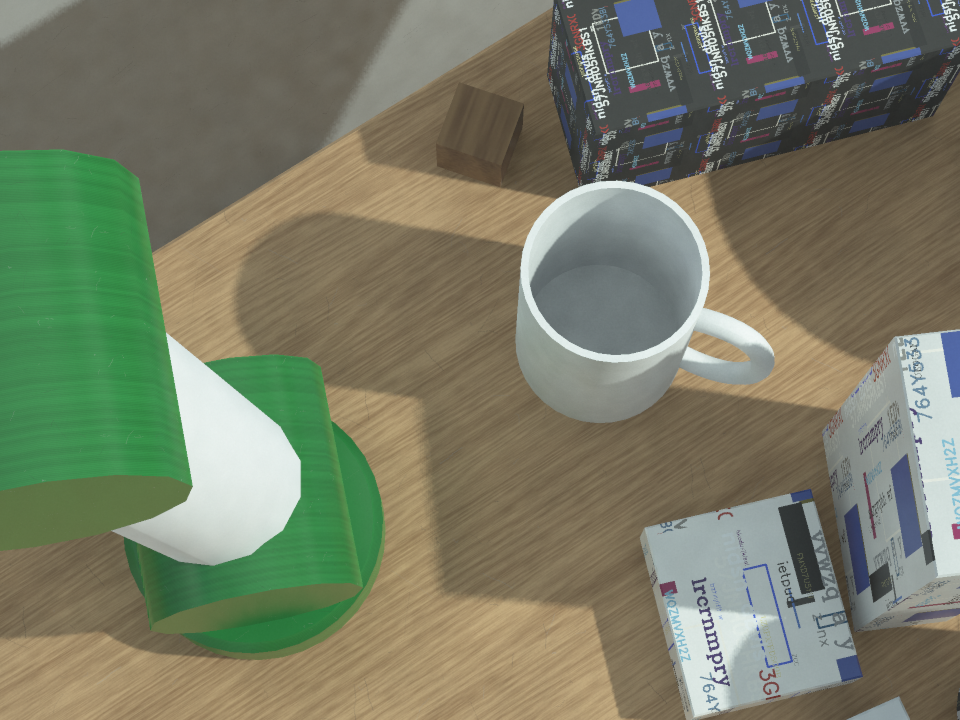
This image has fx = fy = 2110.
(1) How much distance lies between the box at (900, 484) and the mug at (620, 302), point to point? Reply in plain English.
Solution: Best guess: 19.7 centimeters.
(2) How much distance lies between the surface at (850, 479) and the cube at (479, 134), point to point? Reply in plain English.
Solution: Best guess: 22.4 centimeters.
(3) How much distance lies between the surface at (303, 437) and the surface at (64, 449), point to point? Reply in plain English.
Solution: Best guess: 27.6 centimeters.
